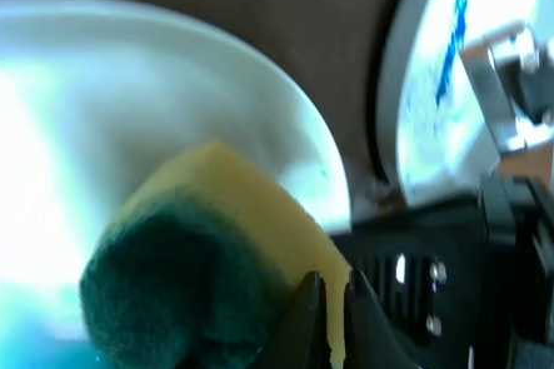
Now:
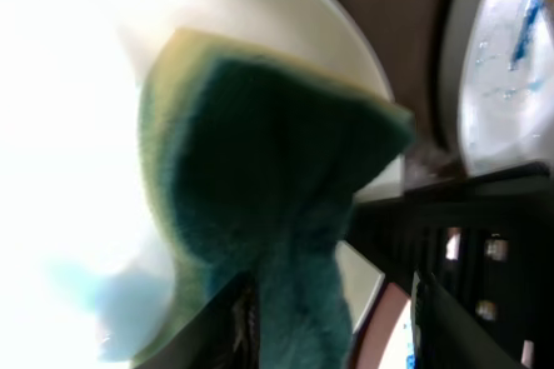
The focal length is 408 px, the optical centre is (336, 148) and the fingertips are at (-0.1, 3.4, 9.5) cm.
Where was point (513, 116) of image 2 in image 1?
[439, 146]
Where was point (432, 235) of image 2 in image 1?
[381, 264]
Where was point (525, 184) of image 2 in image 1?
[458, 214]
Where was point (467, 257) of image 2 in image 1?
[413, 280]
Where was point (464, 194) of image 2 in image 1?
[407, 224]
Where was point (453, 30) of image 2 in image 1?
[386, 78]
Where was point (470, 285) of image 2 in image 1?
[418, 305]
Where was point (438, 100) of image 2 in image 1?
[376, 140]
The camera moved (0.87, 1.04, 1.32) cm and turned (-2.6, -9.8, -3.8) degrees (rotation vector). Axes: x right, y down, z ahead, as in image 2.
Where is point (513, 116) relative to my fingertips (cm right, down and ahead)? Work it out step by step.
Same point in image 1: (439, 146)
Lens distortion: small
Without the rotation = (439, 146) rotated by (2.6, 9.8, 3.8) degrees = (518, 136)
Parallax in y = 136 - 116 = 20 px
Pixels from centre = 136 - 148 = -12 px
Depth = (focal length * move down - pixels from centre * move ahead) / parallax = (408 * 1.04 - (-12) * 1.32) / 20 = (424.32 - (-15.84)) / 20 = 440.16 / 20 = 22.0 cm
Right of the camera = (x - centre x) * depth / focal length = (513 - 336) * 22.0 / 408 = 9.5 cm
Down from the camera = (y - centre y) * depth / focal length = (116 - 148) * 22.0 / 408 = -1.7 cm
From the fingertips = (right, down, depth) - fingertips = (9.5, -1.7, 22.0) - (-0.1, 3.4, 9.5) = (9.6, -5.1, 12.5) cm
Between the fingers? no
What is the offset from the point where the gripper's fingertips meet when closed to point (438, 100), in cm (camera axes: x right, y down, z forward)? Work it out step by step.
Same point in image 1: (376, 140)
Lens distortion: small
Without the rotation = (376, 140) rotated by (2.6, 9.8, 3.8) degrees = (450, 126)
Parallax in y = 126 - 100 = 26 px
Pixels from centre = 126 - 148 = -22 px
Depth = (focal length * move down - pixels from centre * move ahead) / parallax = (408 * 1.04 - (-22) * 1.32) / 26 = (424.32 - (-29.04)) / 26 = 453.36 / 26 = 17.4 cm
Right of the camera = (x - centre x) * depth / focal length = (438 - 336) * 17.4 / 408 = 4.3 cm
Down from the camera = (y - centre y) * depth / focal length = (100 - 148) * 17.4 / 408 = -2.0 cm
From the fingertips = (right, down, depth) - fingertips = (4.3, -2.0, 17.4) - (-0.1, 3.4, 9.5) = (4.4, -5.4, 7.9) cm
Between the fingers? no
